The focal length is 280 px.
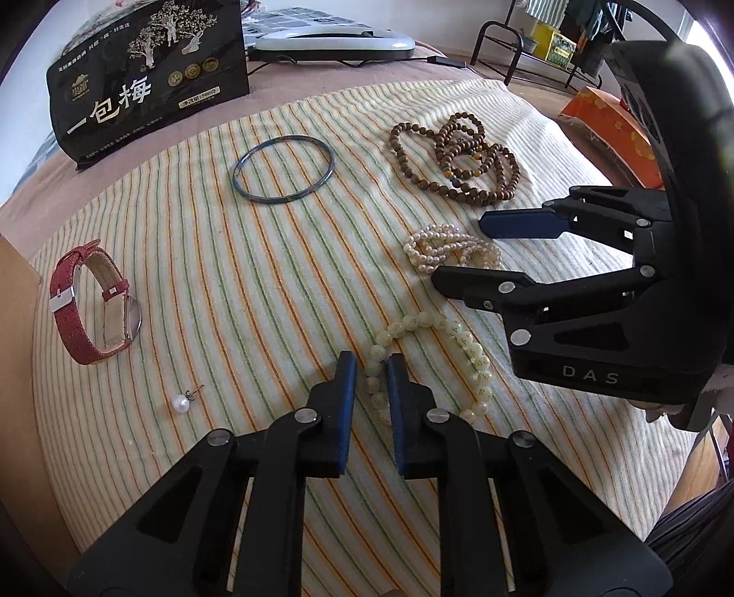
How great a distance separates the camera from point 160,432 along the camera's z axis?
0.091m

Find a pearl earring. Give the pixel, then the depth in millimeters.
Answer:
(183, 403), 97 millimeters

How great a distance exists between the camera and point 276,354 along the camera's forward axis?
0.117m

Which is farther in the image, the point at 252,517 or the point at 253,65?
the point at 253,65

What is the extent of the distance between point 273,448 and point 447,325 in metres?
0.097

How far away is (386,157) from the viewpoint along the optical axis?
0.181m

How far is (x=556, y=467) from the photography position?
0.050 meters

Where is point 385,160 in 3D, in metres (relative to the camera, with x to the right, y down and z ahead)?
(0.011, -0.088, 0.179)

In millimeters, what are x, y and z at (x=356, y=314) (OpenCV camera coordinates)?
(-6, 11, 130)

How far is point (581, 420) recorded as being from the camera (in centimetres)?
11.4

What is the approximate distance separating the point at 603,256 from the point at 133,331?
0.327 meters

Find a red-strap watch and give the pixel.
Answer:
[87,307]

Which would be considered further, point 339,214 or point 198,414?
point 339,214

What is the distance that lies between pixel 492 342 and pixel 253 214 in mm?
149

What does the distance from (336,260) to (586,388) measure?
0.404 feet

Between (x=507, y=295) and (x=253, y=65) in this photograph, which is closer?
(x=507, y=295)

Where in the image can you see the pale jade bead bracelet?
(472, 348)

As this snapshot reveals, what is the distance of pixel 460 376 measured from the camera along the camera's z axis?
0.401ft

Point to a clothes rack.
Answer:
(518, 47)

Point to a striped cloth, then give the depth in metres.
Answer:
(257,256), 0.138 metres

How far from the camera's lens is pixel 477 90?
0.278 meters

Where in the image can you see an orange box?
[615, 128]

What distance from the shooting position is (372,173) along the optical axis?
0.172 metres
